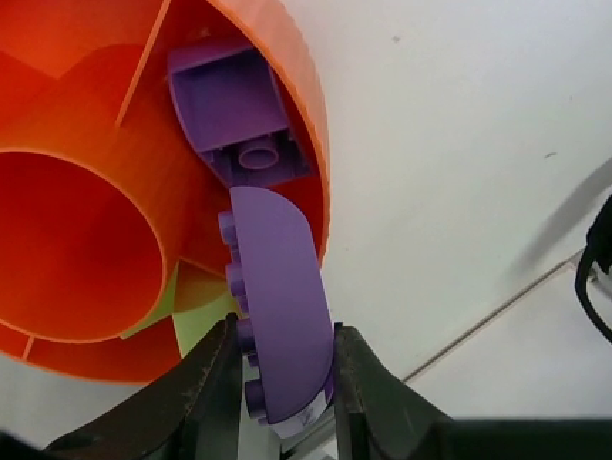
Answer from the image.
I need to know which of pixel [413, 101] and the orange bowl at pixel [289, 61] is farther from the camera. The more distant is pixel [413, 101].
The rounded purple brick at pixel [278, 269] — depth? A rough figure will do. I'd say 6in.
Estimate how far from the lens pixel [292, 281] is. A rough figure will do. It's about 5in away.
What depth does the camera see pixel [165, 366] at? A rough figure will do. Somewhere near 8in.
